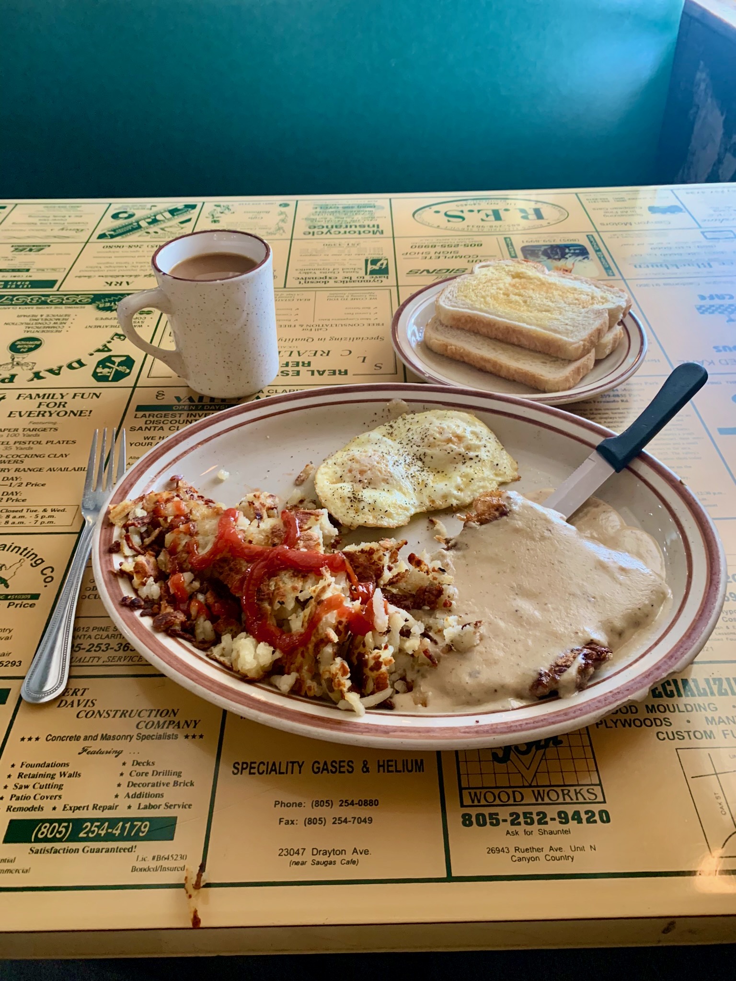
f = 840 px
Estimate the speckled coffee mug's real width, not how big it looks in the image.

The width of the speckled coffee mug is 9 cm.

How much length does the small plate of toast at (x=521, y=334) have?

The true length of the small plate of toast at (x=521, y=334), not its pixel size, is 17 cm.

Which object lies further away from the lens, the dinner fork or the slice of buttered toast at (x=532, y=306)?

Measured from the camera, the farther of the dinner fork and the slice of buttered toast at (x=532, y=306) is the slice of buttered toast.

Give me the longest visible dimension of the slice of buttered toast at (x=532, y=306).

The span of the slice of buttered toast at (x=532, y=306) along its longest direction is 13 cm.

Identify the one closer to the camera: the fried egg or the small plate of toast at (x=521, y=334).

Comparing how far the fried egg and the small plate of toast at (x=521, y=334) are from the camera, the nearer is the fried egg.

